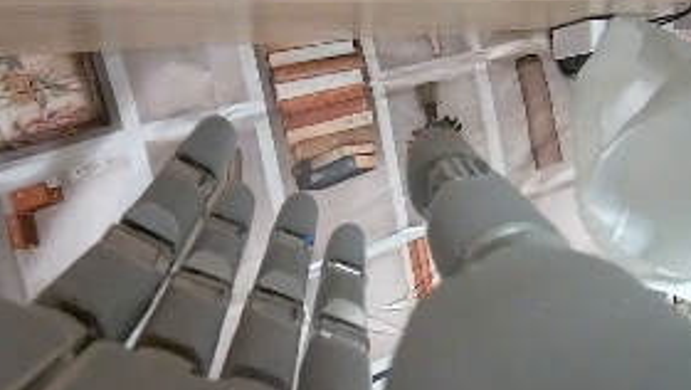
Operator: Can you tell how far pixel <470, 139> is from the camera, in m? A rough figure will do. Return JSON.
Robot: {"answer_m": 0.82}
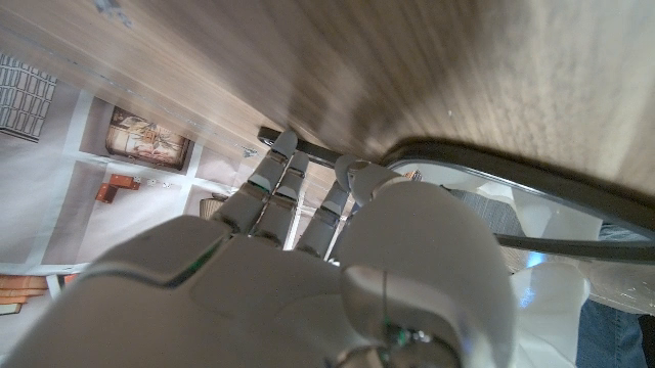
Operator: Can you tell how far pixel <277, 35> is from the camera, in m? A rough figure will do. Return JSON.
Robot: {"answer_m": 0.08}
